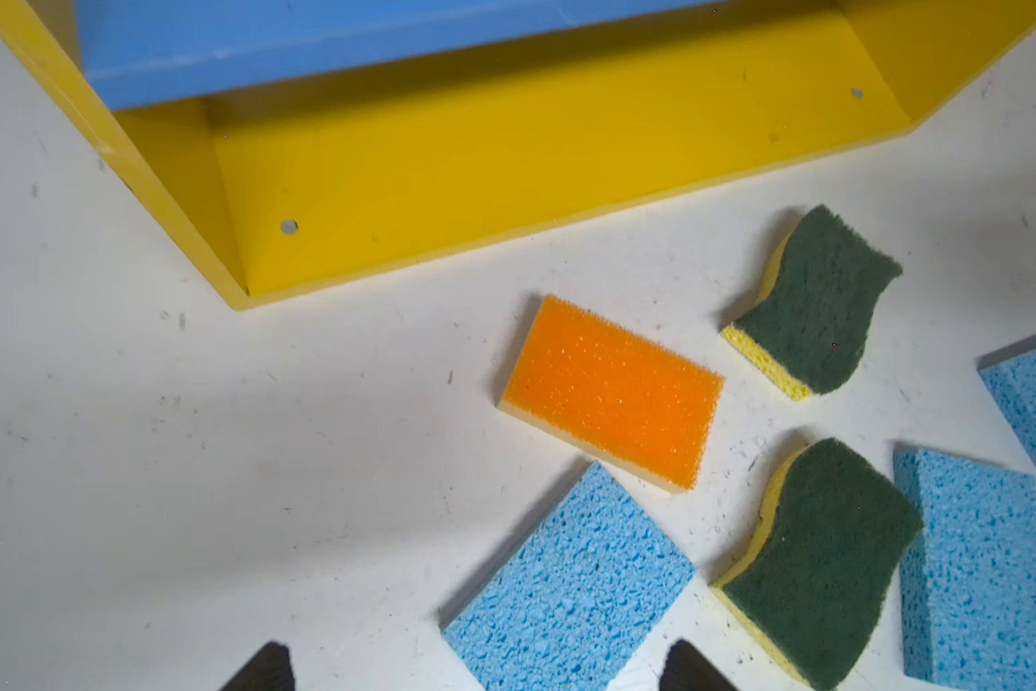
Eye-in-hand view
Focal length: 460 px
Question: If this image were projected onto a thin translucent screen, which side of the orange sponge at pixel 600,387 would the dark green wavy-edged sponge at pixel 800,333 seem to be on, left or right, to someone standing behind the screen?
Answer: left

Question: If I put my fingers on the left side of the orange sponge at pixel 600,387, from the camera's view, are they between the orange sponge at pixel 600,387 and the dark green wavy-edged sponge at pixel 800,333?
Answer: no

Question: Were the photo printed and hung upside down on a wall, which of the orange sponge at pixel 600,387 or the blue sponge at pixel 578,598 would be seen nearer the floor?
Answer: the orange sponge

